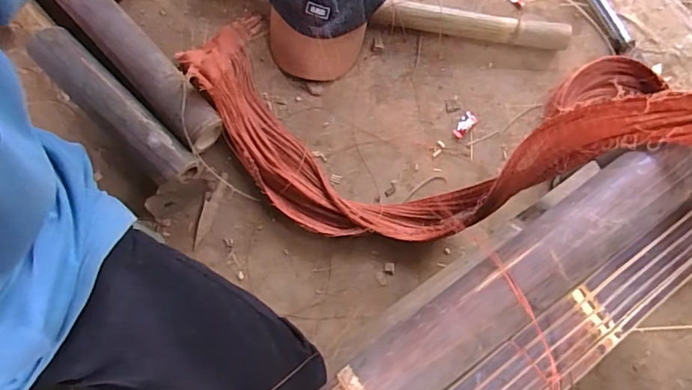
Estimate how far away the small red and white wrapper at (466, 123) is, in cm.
84.0
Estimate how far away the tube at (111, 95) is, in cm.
78.1
